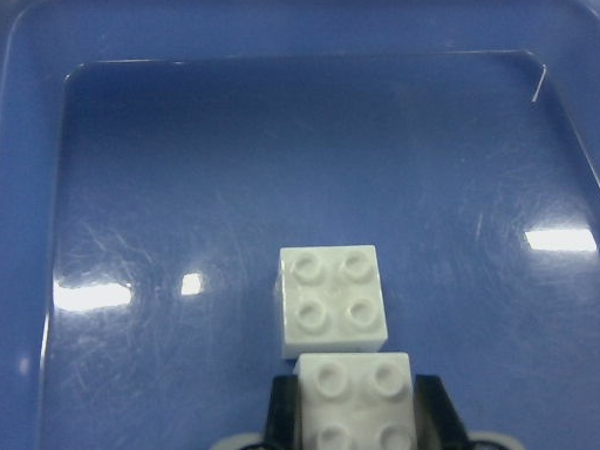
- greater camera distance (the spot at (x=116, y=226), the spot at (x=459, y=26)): the spot at (x=459, y=26)
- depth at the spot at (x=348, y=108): 0.232 m
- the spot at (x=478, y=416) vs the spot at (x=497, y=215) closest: the spot at (x=478, y=416)
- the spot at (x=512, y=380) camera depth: 0.184 m
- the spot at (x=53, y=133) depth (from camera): 0.211 m
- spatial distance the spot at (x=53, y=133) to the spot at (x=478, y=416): 0.186 m
